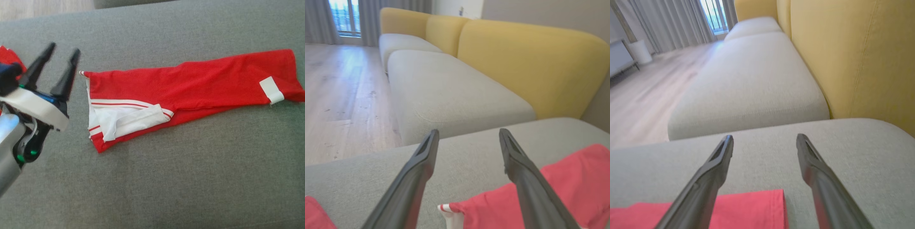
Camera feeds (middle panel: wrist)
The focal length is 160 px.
**Camera-wise, the point at x=338, y=97 or the point at x=322, y=44, which is closer?**
Of the point at x=322, y=44 and the point at x=338, y=97, the one nearer the lens is the point at x=338, y=97.

**Which is farther away in this picture, the point at x=426, y=15 or the pale wooden floor at x=312, y=89?**
Between the point at x=426, y=15 and the pale wooden floor at x=312, y=89, the greater distance from the camera belongs to the point at x=426, y=15.

**How far away from the viewer does the yellow backrest at x=534, y=63 sit?**
By my estimate, the yellow backrest at x=534, y=63 is 0.740 meters from the camera.

**is the long light grey sofa seat at x=449, y=92 more distant from the lens than the point at x=476, y=129
Answer yes or no.**
Yes

**How far from the camera would you say the point at x=375, y=196 is?**
The camera sees the point at x=375, y=196 at a depth of 0.224 meters.

**the depth at the point at x=310, y=111?**
From the lens, the point at x=310, y=111 is about 1.011 meters away.

